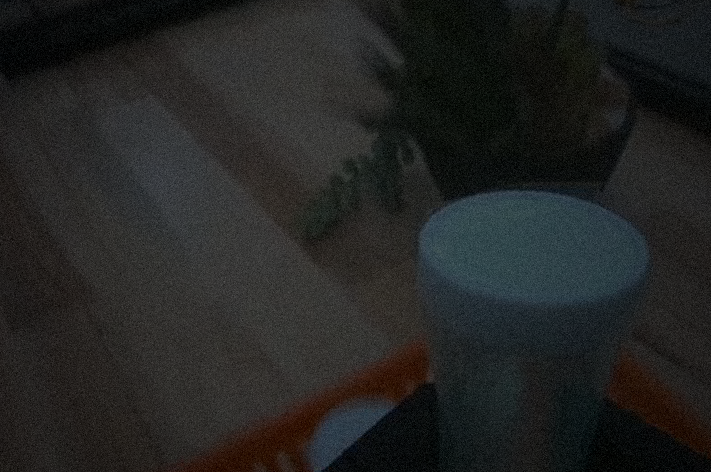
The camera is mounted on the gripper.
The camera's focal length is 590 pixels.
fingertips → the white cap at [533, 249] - 4.2 centimeters.
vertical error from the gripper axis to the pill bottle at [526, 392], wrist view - 1.8 centimeters up.
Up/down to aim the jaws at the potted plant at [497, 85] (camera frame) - Up.
